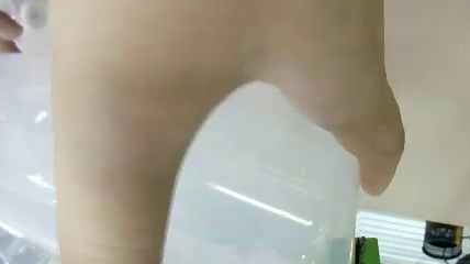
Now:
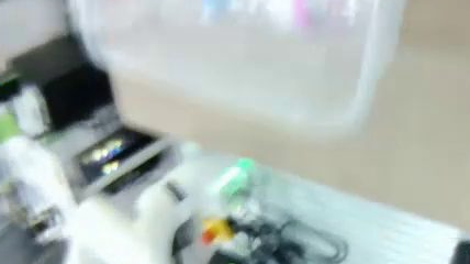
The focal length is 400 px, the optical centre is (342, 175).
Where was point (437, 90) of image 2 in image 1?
[413, 119]
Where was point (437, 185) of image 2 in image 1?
[417, 193]
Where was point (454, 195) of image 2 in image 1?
[435, 200]
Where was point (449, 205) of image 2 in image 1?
[431, 207]
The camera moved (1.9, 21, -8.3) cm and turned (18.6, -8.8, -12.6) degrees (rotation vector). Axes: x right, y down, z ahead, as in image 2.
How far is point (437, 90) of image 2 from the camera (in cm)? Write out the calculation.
In image 1: (413, 119)
Lens distortion: small
With the camera's turn undone = (413, 119) rotated by (-18.6, 8.8, 12.6) degrees = (477, 275)
Parallax in y = 275 − 90 = 185 px
Pixels from centre = 275 − 175 = 100 px
Depth = (focal length × move down − pixels from centre × move ahead) ÷ parallax = (400 × 21 − 100 × (-8.3)) ÷ 185 = (8400 − (-830)) ÷ 185 = 9230 ÷ 185 = 49.9 cm
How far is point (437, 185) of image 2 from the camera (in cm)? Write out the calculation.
In image 1: (417, 193)
Lens distortion: small
With the camera's turn undone = (417, 193) rotated by (-18.6, 8.8, 12.6) degrees = (470, 359)
Parallax in y = 359 − 185 = 174 px
Pixels from centre = 359 − 175 = 184 px
Depth = (focal length × move down − pixels from centre × move ahead) ÷ parallax = (400 × 21 − 184 × (-8.3)) ÷ 174 = (8400 − (-1527.2)) ÷ 174 = 9927.2 ÷ 174 = 57.1 cm
